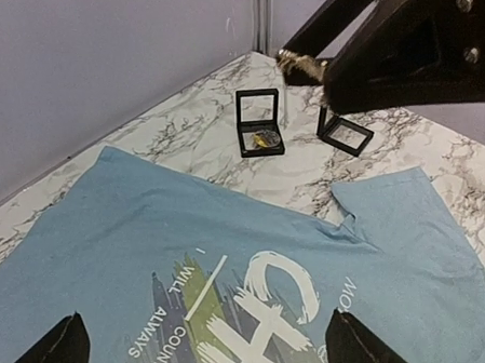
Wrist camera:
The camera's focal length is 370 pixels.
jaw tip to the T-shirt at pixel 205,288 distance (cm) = 32.8
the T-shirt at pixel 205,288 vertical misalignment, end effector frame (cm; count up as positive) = -22.9
